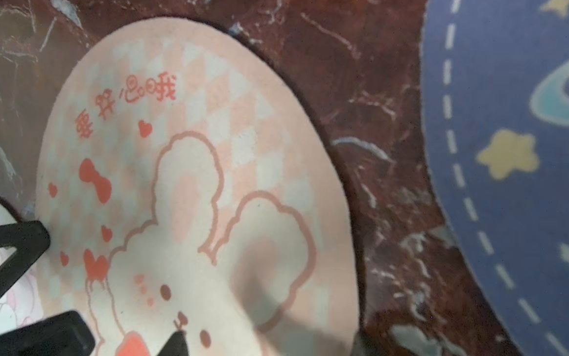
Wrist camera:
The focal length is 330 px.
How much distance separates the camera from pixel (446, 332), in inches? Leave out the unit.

3.6

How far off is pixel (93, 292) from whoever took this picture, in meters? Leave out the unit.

0.159

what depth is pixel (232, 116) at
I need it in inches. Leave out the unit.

4.4

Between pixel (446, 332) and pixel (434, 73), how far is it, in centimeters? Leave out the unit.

6.2

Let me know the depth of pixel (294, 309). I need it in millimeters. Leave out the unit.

110

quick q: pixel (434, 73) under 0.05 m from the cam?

No.

